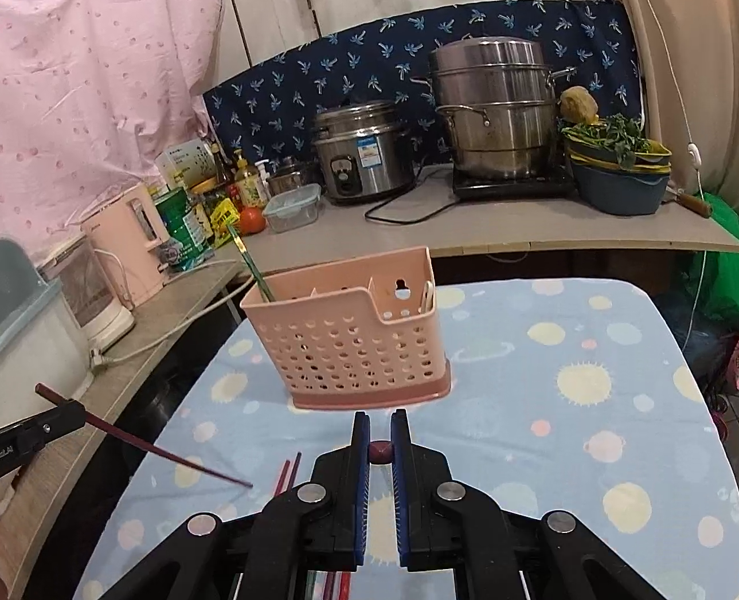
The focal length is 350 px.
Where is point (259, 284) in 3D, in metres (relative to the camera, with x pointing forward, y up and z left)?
(0.376, 0.018, 0.119)

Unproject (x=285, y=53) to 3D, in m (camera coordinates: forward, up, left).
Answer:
(0.936, 0.817, 0.277)

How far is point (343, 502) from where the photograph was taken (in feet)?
0.237

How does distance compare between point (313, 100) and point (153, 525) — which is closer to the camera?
point (153, 525)

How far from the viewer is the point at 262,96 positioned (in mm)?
1048

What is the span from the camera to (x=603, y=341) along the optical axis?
0.354 meters

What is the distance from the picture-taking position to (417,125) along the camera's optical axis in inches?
40.67

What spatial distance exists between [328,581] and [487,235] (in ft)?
1.842

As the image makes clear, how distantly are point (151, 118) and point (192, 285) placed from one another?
681mm

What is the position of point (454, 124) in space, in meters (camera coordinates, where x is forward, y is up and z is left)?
(0.692, 0.385, -0.179)

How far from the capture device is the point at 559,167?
0.718m

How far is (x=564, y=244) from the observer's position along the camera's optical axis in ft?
1.735

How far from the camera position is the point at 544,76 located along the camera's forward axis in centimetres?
56.9

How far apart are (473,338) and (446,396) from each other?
9.7cm

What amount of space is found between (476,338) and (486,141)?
18.28 inches

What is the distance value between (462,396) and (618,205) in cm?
53.2

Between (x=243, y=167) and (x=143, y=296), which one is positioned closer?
(x=143, y=296)

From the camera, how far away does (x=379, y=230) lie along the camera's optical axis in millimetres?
720

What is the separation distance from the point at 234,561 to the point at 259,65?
1.304 meters

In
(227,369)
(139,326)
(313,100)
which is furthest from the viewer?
(313,100)

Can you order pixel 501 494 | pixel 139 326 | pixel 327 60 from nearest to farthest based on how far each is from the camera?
pixel 501 494 → pixel 139 326 → pixel 327 60

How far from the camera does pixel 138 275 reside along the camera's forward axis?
0.670 metres

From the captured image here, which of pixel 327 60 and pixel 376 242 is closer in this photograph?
pixel 376 242
